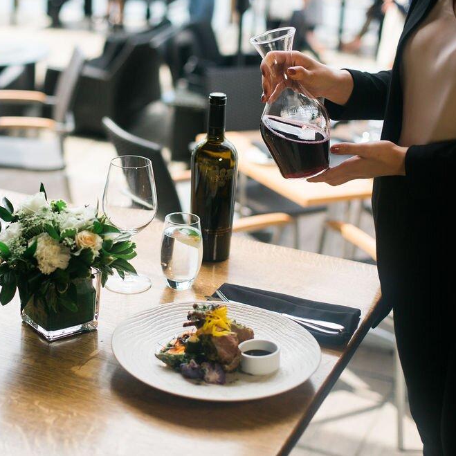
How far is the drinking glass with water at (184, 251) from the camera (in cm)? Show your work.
Endpoints: (181, 212), (181, 290)
Physical size ≈ 15.2 cm
Apparent size = 290 − 212 = 78 px
Focal length ≈ 760 px
Distance from the camera = focal length × physical size / apparent size = 760 × 15.2 / 78 = 148.1 cm
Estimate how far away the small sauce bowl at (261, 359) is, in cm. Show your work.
Endpoints: (240, 357), (280, 357)
Physical size ≈ 6.1 cm
Apparent size = 280 − 240 = 40 px
Distance from the camera = focal length × physical size / apparent size = 760 × 6.1 / 40 = 115.9 cm
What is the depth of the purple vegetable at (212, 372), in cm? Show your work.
Endpoints: (203, 373), (225, 373)
Physical size ≈ 3.4 cm
Apparent size = 225 − 203 = 22 px
Distance from the camera = focal length × physical size / apparent size = 760 × 3.4 / 22 = 117.5 cm
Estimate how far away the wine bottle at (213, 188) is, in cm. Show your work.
Endpoints: (220, 92), (208, 263)
Physical size ≈ 35.6 cm
Apparent size = √((220 − 208)² + (263 − 92)²) = 171 px
Distance from the camera = focal length × physical size / apparent size = 760 × 35.6 / 171 = 158.2 cm
